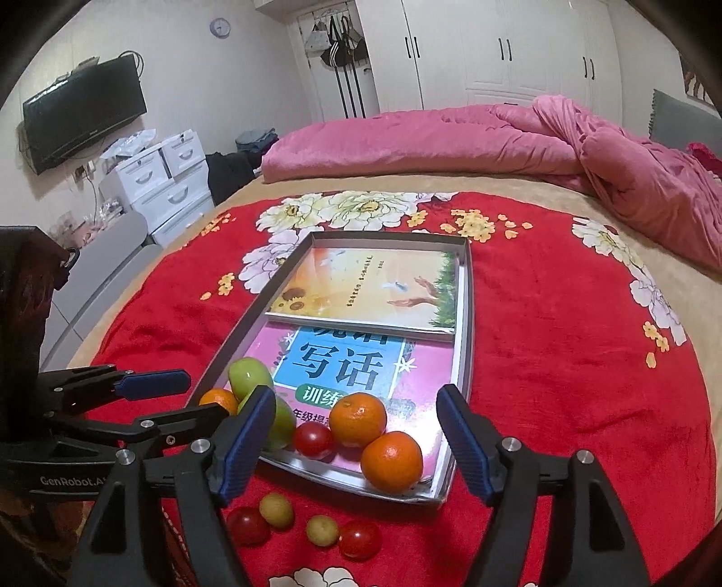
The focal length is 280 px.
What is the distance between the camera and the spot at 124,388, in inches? Roughly 5.2in.
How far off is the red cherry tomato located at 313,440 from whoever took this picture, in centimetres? The red cherry tomato located at 313,440 sits about 18.0cm away.
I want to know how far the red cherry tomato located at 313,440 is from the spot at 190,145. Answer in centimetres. ~164.8cm
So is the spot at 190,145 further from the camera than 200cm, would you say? no
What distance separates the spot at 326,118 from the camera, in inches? It's 107.3in away.
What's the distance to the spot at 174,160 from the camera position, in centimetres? That's 105.0cm.
